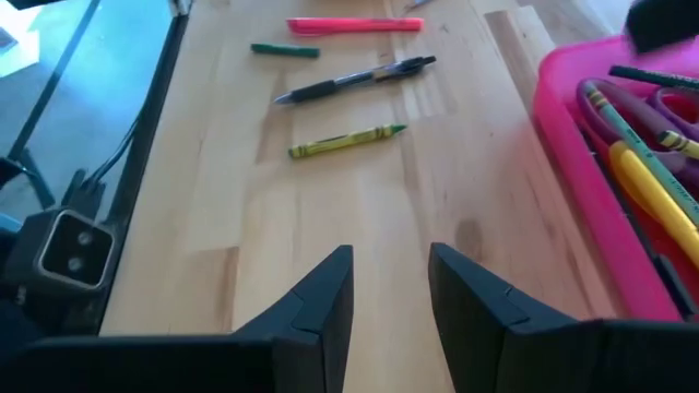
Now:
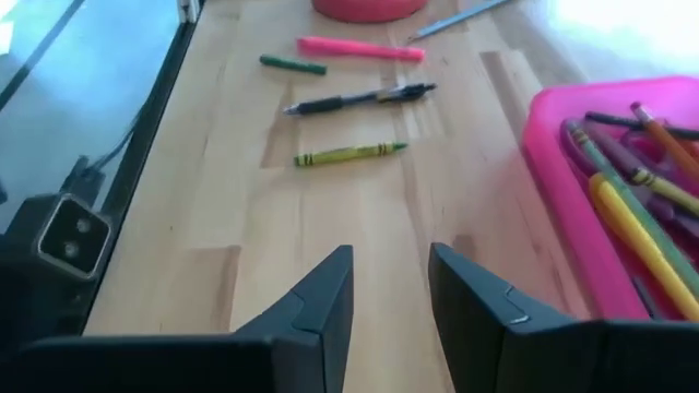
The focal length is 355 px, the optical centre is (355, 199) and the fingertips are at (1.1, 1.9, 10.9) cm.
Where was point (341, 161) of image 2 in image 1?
[337, 150]
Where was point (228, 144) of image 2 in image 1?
[223, 142]
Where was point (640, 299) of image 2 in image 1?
[668, 282]
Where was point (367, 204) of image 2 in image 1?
[365, 194]
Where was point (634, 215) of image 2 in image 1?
[662, 187]
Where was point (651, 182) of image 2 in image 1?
[683, 147]
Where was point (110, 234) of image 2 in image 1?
[115, 244]
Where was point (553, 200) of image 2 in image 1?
[567, 175]
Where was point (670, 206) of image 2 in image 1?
out of view
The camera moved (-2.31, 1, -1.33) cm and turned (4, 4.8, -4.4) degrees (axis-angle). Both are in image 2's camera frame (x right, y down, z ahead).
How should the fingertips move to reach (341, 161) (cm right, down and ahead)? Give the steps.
Match in image 1: (337, 150)
Lens distortion: small
Corrected for the turn = (337, 150) rotated by (-4, -4.8, 4.4) degrees = (310, 172)
Parallax in x = 310 - 341 = -31 px
Pixels from centre = 310 - 355 = -45 px
Depth = (focal length × move right - pixels from centre × move ahead) / parallax = (355 × (-2.31) - (-45) × (-1.33)) / (-31) = (-820.05 - 59.85) / (-31) = -879.9 / (-31) = 28.4 cm
Right of the camera = (x - centre x) × depth / focal length = (341 - 355) × 28.4 / 355 = -1.1 cm
Down from the camera = (y - centre y) × depth / focal length = (161 - 199) × 28.4 / 355 = -3.0 cm
From the fingertips = (right, down, depth) - fingertips = (-1.1, -3.0, 28.4) - (1.1, 1.9, 10.9) = (-2.2, -4.9, 17.5) cm
Between the fingers? no
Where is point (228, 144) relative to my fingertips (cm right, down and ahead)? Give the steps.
Match in image 1: (223, 142)
Lens distortion: small
Corrected for the turn = (223, 142) rotated by (-4, -4.8, 4.4) degrees = (194, 154)
Parallax in x = 194 - 228 = -34 px
Pixels from centre = 194 - 355 = -161 px
Depth = (focal length × move right - pixels from centre × move ahead) / parallax = (355 × (-2.31) - (-161) × (-1.33)) / (-34) = (-820.05 - 214.13) / (-34) = -1034.18 / (-34) = 30.4 cm
Right of the camera = (x - centre x) × depth / focal length = (228 - 355) × 30.4 / 355 = -10.9 cm
Down from the camera = (y - centre y) × depth / focal length = (144 - 199) × 30.4 / 355 = -4.7 cm
From the fingertips = (right, down, depth) - fingertips = (-10.9, -4.7, 30.4) - (1.1, 1.9, 10.9) = (-12.0, -6.6, 19.5) cm
Between the fingers? no
